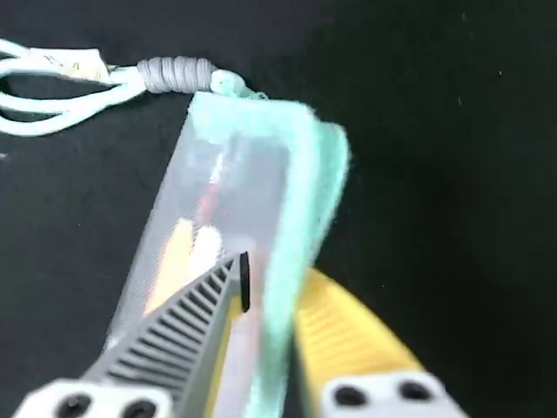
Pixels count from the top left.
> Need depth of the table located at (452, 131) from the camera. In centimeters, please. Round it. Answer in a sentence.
Along the camera's viewing axis, the table located at (452, 131) is 19 cm out.
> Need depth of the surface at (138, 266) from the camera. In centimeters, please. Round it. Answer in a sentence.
Along the camera's viewing axis, the surface at (138, 266) is 20 cm out.
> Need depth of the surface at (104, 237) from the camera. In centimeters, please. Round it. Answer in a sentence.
Along the camera's viewing axis, the surface at (104, 237) is 20 cm out.
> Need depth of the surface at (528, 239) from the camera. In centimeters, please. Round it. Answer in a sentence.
Along the camera's viewing axis, the surface at (528, 239) is 19 cm out.
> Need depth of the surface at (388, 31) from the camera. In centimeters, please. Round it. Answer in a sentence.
Along the camera's viewing axis, the surface at (388, 31) is 19 cm out.
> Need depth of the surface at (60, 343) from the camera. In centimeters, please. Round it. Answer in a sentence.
Along the camera's viewing axis, the surface at (60, 343) is 21 cm out.
